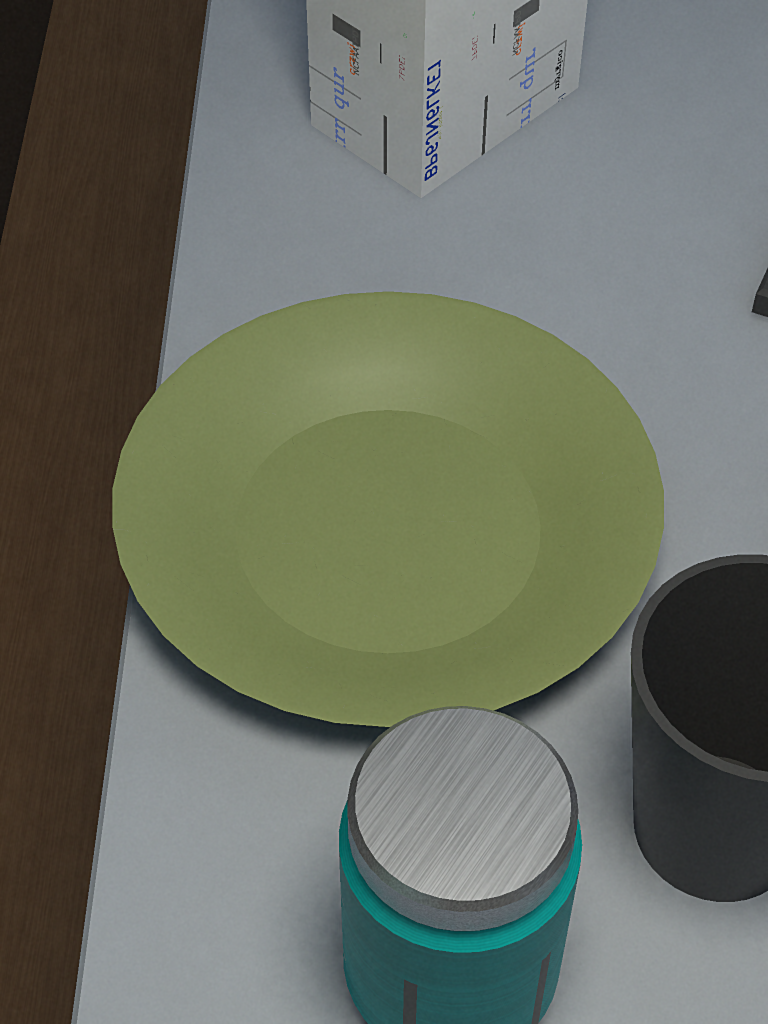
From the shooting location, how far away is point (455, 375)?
663 millimetres

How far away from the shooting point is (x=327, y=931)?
0.541 meters

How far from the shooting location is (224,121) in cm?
76.6

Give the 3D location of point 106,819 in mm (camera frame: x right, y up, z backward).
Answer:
(-87, -96, -563)

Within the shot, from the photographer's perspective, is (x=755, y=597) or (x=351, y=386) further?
(x=351, y=386)

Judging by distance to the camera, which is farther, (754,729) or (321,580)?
(321,580)

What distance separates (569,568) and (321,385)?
0.391 ft

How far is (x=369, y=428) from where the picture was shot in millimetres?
656

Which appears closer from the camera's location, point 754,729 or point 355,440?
point 754,729

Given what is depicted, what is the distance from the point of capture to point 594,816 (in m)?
0.564

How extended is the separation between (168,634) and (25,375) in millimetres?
1232

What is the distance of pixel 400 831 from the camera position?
44.9 centimetres

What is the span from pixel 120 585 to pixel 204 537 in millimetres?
1007

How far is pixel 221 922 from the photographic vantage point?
542 millimetres

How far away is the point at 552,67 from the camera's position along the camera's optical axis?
753mm

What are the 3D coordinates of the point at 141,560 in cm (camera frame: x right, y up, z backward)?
(-8.0, -1.6, -59.7)

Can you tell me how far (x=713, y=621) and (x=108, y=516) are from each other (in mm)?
1185
